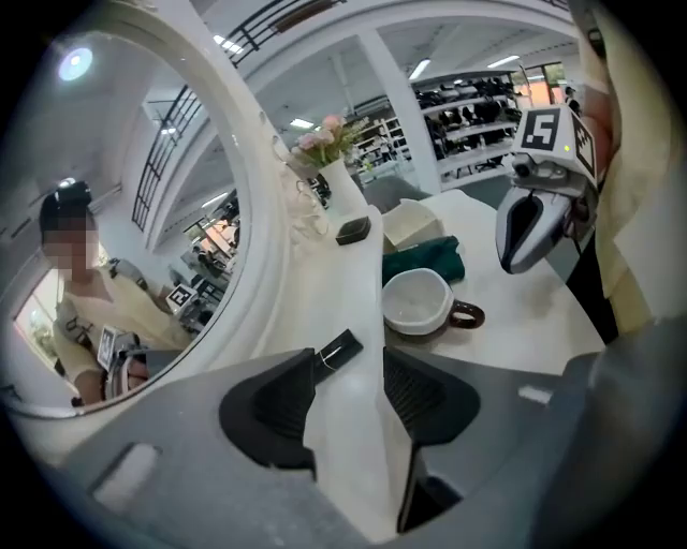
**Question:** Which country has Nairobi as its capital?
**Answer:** Kenya

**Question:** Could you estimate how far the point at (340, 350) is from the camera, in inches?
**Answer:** 5.8 inches.

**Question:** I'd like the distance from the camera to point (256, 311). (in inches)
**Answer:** 5.8 inches.

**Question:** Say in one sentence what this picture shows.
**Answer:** A wide-angle view from a gripper shows a white table with a mirror and several objects on it, while a person holds another gripper at the right.

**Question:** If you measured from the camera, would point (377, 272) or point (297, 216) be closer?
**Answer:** Point (377, 272).

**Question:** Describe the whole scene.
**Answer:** A white table with a large framed mirror holds a vase of flowers, a cup with a dark handle, a dark green item and a few small black objects. Two grippers are in view, one along the bottom and one at the right, and a person in a light yellow top is reflected in the mirror. Behind the table is a bright indoor space with pillars, railings and full shelves.

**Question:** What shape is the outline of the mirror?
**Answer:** Rounded, like a circle or oval

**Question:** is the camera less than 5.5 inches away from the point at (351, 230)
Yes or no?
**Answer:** No.

